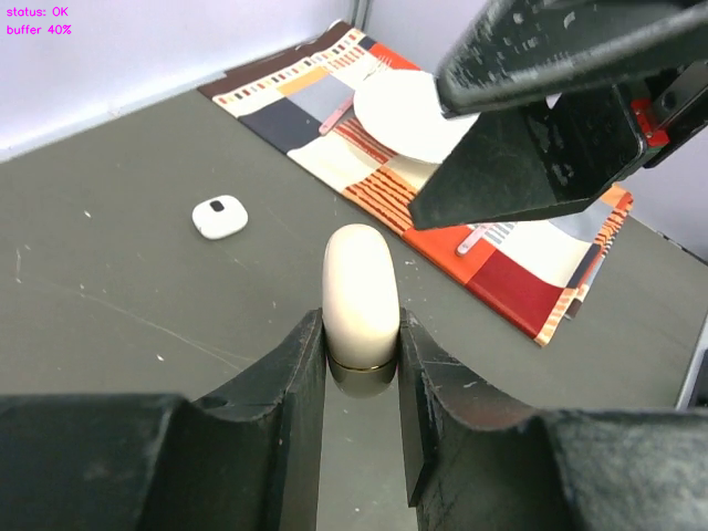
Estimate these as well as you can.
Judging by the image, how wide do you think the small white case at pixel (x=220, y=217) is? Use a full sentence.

The small white case at pixel (x=220, y=217) measures 2.1 inches across.

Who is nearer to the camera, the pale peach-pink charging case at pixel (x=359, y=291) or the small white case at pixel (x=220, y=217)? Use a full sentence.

Between the pale peach-pink charging case at pixel (x=359, y=291) and the small white case at pixel (x=220, y=217), the one more in the foreground is the pale peach-pink charging case.

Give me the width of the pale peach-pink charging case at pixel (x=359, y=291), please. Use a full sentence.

The span of the pale peach-pink charging case at pixel (x=359, y=291) from edge to edge is 0.8 inches.

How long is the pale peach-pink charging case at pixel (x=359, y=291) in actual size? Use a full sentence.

The physical length of the pale peach-pink charging case at pixel (x=359, y=291) comes to roughly 2.1 inches.

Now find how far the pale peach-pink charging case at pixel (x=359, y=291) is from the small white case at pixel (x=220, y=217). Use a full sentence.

The distance separating the small white case at pixel (x=220, y=217) and the pale peach-pink charging case at pixel (x=359, y=291) is roughly 14.4 inches.

